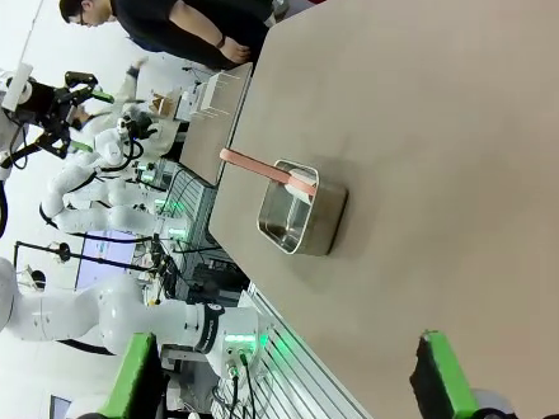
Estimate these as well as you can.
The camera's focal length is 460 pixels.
- From this vantage point, how far off is the spot at (325, 309)? Reply in plain English.
- 629 millimetres or so.
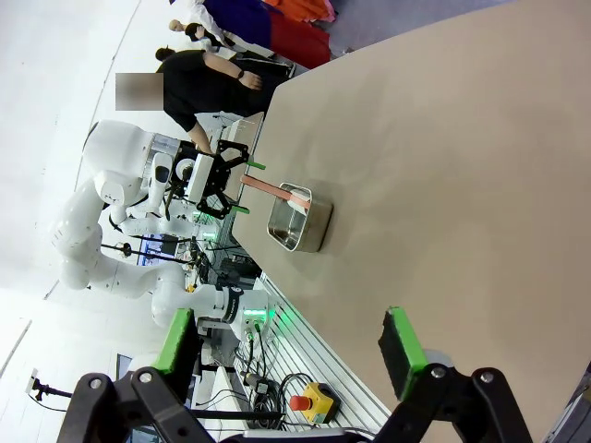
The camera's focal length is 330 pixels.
- From this vantage point, how far off is the spot at (352, 312)? Reply in plain English.
- 525 millimetres or so.
